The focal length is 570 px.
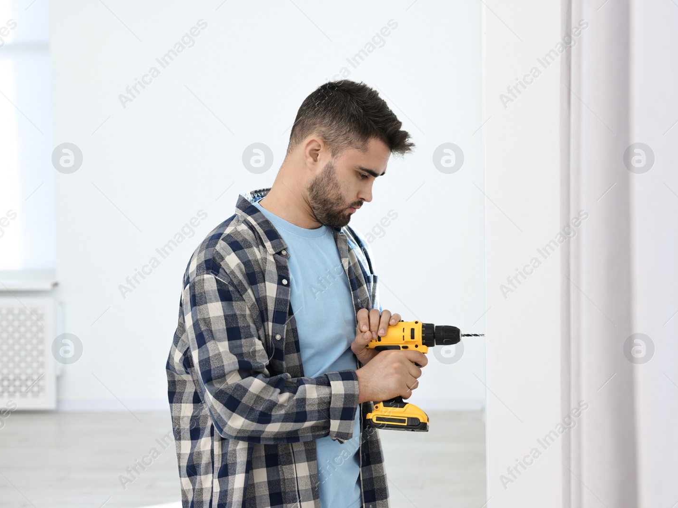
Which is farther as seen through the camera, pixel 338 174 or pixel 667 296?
pixel 338 174

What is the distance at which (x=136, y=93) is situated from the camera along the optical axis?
3.80 meters

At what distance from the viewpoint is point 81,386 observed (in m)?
3.89

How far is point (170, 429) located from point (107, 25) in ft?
8.61

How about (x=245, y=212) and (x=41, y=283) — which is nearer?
(x=245, y=212)

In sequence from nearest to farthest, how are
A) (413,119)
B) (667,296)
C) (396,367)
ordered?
(667,296)
(396,367)
(413,119)

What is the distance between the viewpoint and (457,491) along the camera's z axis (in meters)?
2.68

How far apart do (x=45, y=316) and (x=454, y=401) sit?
2.74 m

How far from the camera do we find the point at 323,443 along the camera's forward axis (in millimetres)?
1053

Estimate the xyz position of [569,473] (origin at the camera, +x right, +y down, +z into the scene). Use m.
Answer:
(0.41, 0.39, 1.00)

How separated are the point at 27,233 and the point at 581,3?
409 cm

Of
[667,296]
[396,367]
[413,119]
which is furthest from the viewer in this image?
[413,119]

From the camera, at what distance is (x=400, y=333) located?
3.62 feet

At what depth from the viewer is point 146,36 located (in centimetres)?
381

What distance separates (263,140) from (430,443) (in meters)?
2.15

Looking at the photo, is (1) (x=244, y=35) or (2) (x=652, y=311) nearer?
(2) (x=652, y=311)

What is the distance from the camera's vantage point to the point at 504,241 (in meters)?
1.03

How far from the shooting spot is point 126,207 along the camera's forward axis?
3.84 m

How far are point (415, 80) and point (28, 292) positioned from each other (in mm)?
2915

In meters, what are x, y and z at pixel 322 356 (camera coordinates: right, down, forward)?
(-0.03, 0.19, 1.07)

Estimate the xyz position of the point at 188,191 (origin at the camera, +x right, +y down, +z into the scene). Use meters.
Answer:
(-1.00, -0.42, 3.83)

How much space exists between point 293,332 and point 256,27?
3206 millimetres

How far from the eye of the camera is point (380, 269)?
3770mm
